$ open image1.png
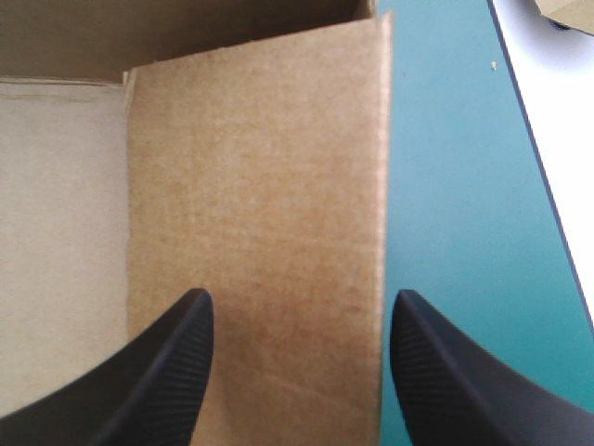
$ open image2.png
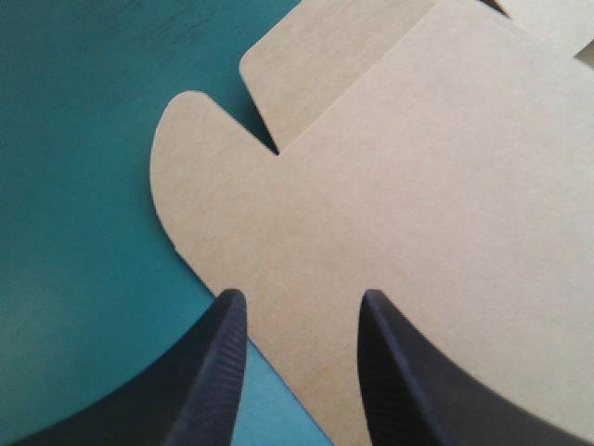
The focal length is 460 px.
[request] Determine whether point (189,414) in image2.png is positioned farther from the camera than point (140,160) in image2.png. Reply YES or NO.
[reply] NO
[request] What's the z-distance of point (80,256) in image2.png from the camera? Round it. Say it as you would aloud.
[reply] thirty-two centimetres
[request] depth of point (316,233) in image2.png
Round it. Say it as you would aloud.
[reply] thirty-four centimetres
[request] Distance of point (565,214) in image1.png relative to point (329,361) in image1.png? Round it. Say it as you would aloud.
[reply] seventeen centimetres
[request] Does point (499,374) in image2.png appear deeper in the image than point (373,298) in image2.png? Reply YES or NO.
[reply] YES
